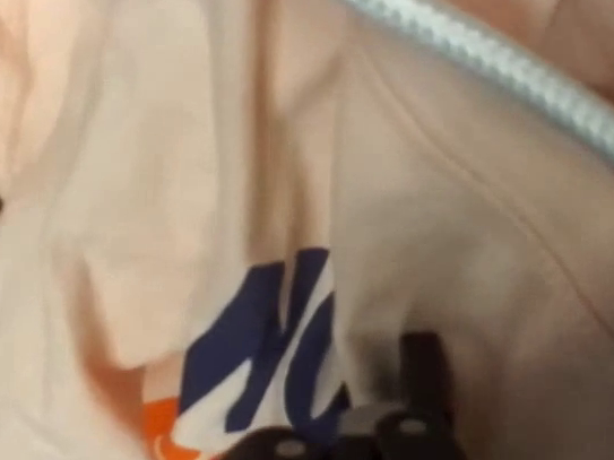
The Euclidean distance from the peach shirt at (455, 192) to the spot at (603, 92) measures 3cm.
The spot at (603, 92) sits 12cm from the camera.
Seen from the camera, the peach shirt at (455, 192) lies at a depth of 12cm.
